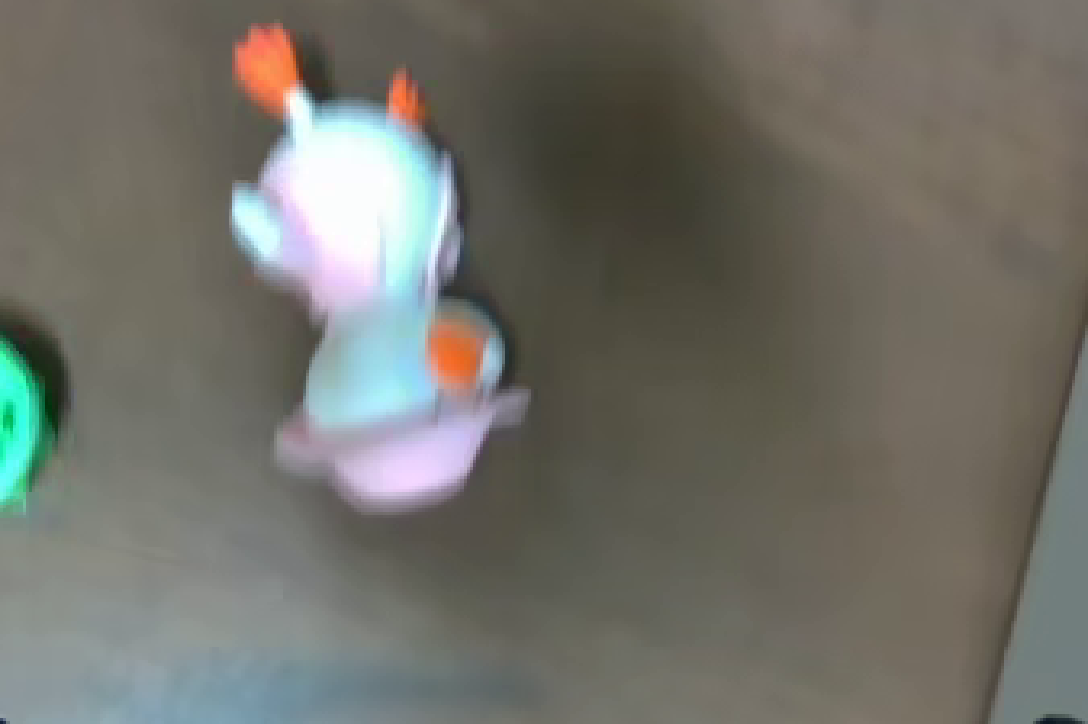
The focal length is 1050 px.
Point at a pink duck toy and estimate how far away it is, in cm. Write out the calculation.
Pixel: (342, 223)
Edges: (338, 101), (417, 505)
Span in pixels = sqrt((417 - 338)^2 + (505 - 101)^2) = 412 px
True span ≈ 10.8 cm
Depth = focal length * true span / span in pixels = 1050 * 10.8 / 412 = 27.5 cm
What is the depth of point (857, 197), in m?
0.340
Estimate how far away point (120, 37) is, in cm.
31.6
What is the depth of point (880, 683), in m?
0.313
